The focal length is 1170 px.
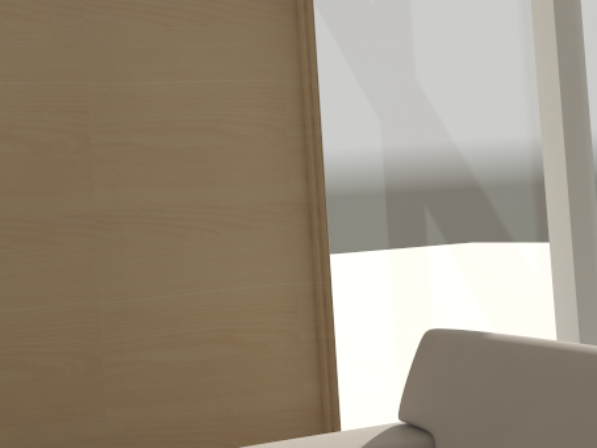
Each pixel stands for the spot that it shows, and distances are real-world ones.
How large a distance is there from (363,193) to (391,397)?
0.92 m

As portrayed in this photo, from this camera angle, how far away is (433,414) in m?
3.25

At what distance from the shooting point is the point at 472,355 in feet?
10.4

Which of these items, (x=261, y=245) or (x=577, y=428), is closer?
(x=577, y=428)

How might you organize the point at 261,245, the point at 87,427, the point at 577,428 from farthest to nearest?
the point at 261,245, the point at 87,427, the point at 577,428

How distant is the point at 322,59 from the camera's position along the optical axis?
5.63 m

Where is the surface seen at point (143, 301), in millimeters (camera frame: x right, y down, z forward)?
(-712, 355, 5399)

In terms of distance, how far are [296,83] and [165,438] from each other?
182 cm

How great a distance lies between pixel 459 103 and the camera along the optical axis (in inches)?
182

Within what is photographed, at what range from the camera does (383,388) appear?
5.32 meters

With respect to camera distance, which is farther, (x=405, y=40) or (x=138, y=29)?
(x=138, y=29)

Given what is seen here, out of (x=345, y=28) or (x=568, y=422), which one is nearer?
(x=568, y=422)

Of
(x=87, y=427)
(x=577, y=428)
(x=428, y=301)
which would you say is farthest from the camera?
(x=87, y=427)

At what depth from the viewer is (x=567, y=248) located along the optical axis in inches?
162

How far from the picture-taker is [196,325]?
551 cm

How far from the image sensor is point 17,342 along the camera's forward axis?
5139 mm

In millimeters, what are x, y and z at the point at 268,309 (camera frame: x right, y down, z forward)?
(-144, 410, 5682)

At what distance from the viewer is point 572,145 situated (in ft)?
13.3

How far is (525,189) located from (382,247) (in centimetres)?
108

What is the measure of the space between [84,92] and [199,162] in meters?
0.64

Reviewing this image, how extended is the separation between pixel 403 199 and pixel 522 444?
2269 mm

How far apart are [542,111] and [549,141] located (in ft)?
0.37

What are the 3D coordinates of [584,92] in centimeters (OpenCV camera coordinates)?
(97, -45, 396)
